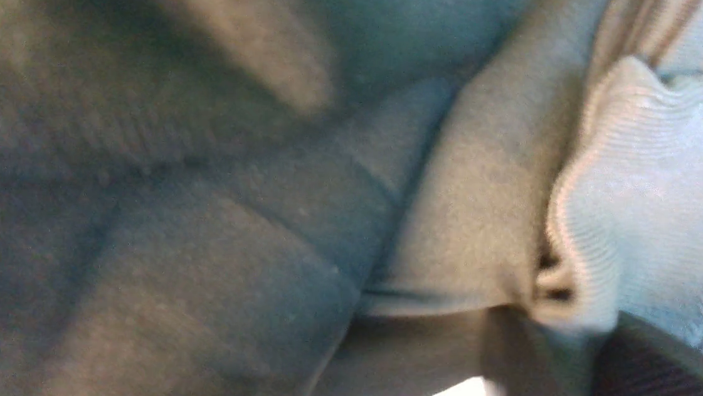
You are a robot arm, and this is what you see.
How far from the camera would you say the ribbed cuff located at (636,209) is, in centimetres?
about 10.6 cm

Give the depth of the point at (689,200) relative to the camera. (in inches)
about 4.3 in

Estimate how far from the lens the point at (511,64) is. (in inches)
about 3.8 in

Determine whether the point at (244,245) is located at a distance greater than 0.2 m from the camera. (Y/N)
N

